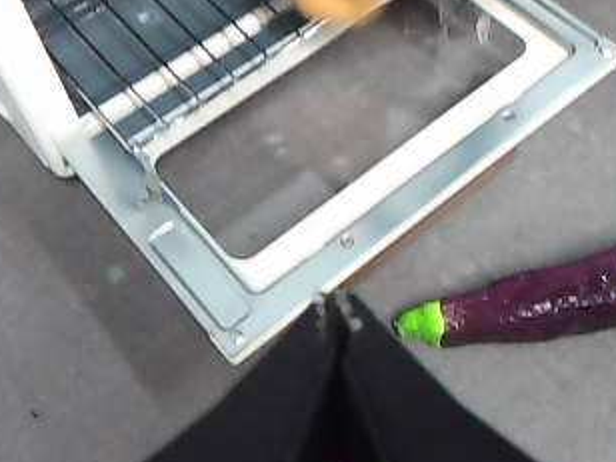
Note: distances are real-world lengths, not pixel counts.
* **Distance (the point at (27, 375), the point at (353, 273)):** 7.2 inches.
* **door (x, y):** (363, 131)
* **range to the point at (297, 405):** 3.8 inches.
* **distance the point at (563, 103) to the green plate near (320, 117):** No green plate in this image.
